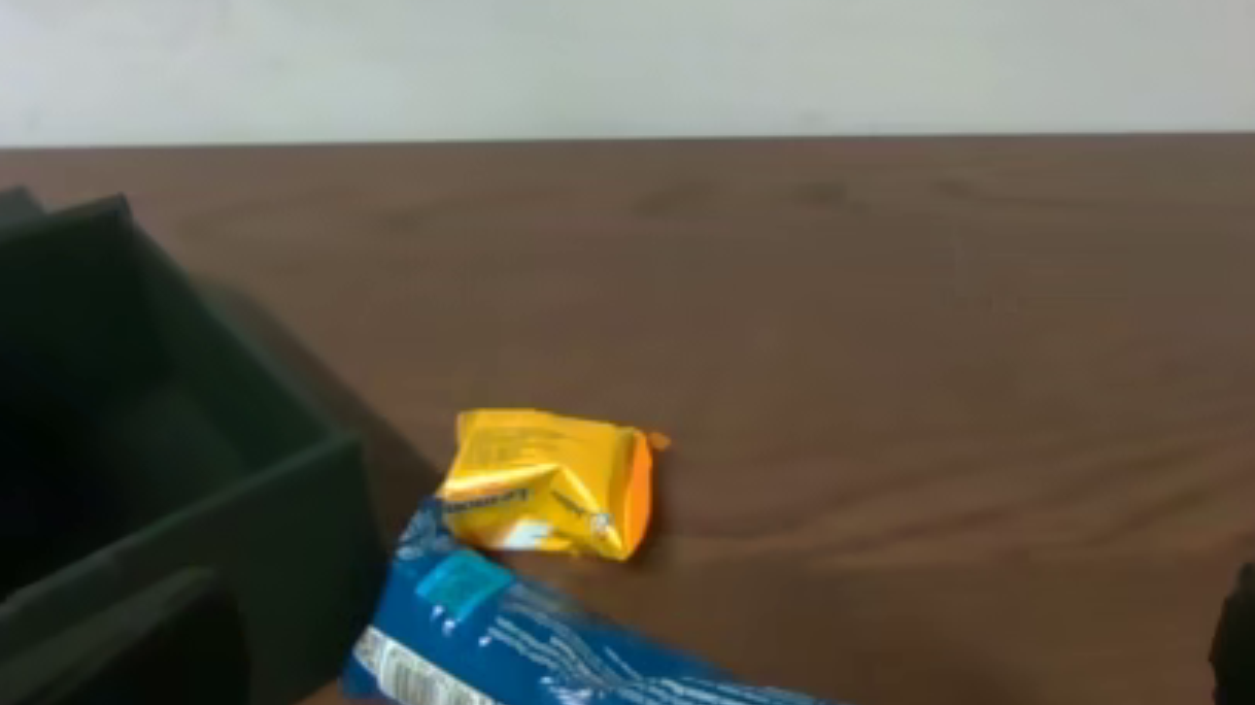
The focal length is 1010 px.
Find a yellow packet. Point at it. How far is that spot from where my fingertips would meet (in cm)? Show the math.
Where the fingertips would meet: pixel (721, 643), depth ~ 9.5 cm
Yellow packet: pixel (542, 493), depth ~ 30.8 cm
Forward = object depth - fingertip depth = 30.8 - 9.5 = 21.3 cm
Right of the fingertips ~ -5.5 cm
Down from the fingertips ~ 3.2 cm
Straight-line distance = sqrt(forward**2 + right**2 + down**2) = sqrt(21.3**2 + (-5.5)**2 + 3.2**2) = 22.2 cm
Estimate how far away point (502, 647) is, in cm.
24.2
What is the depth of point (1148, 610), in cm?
30.2
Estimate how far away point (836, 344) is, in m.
0.42
